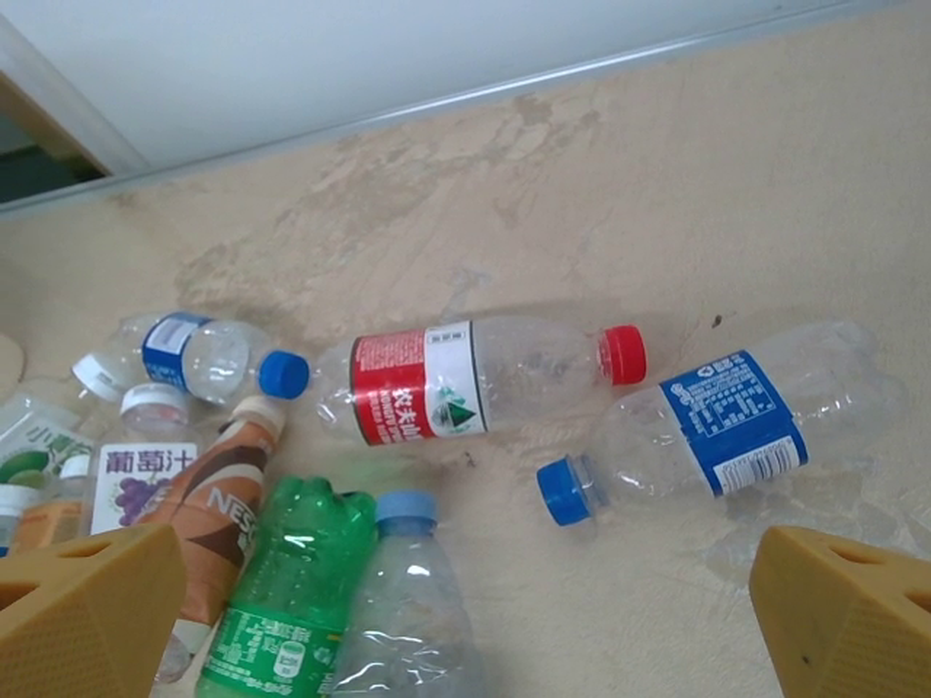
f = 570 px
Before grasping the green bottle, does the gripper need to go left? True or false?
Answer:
True
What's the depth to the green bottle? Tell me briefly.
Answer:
Approximately 0.257 meters.
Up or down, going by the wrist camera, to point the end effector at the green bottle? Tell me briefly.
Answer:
Down in the wrist-cam view.
